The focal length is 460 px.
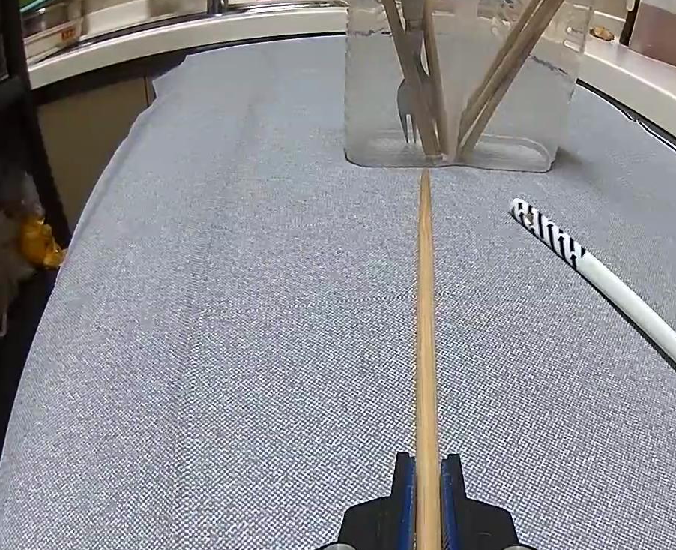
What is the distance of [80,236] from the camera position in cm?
24.0

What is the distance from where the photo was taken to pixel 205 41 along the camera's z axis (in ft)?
2.15

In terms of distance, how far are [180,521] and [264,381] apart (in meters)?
0.06

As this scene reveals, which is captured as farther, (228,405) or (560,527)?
(228,405)

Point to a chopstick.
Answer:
(426, 329)

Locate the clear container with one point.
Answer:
(459, 51)

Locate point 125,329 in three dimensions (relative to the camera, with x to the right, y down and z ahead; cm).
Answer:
(-8.8, 1.9, 17.5)

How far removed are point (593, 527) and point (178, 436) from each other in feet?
0.42

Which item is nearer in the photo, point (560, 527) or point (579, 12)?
point (560, 527)

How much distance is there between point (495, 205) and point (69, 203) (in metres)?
0.82

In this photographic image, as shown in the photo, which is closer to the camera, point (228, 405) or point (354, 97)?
point (228, 405)

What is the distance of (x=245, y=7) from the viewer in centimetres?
99.8

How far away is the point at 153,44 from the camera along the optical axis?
640mm

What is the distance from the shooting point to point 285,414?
0.462 ft

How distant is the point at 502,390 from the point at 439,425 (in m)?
0.03

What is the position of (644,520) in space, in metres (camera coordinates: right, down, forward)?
(0.090, 0.072, 0.100)

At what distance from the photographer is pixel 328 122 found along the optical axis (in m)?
0.34

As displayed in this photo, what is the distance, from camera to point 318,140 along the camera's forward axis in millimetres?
317

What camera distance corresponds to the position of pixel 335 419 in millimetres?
138
